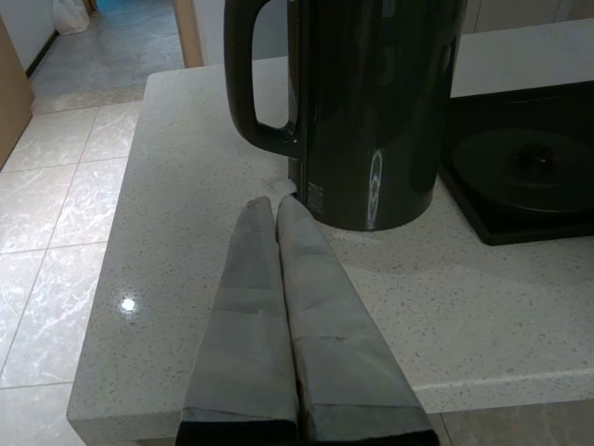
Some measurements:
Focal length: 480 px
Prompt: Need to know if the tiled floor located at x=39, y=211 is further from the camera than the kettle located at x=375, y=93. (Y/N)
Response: Y

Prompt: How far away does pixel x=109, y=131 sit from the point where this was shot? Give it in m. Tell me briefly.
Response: About 2.51 metres.

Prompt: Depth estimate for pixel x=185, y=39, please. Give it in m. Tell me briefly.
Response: Approximately 2.48 metres.

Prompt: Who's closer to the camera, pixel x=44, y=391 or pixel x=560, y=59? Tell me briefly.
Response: The closer one is pixel x=560, y=59.

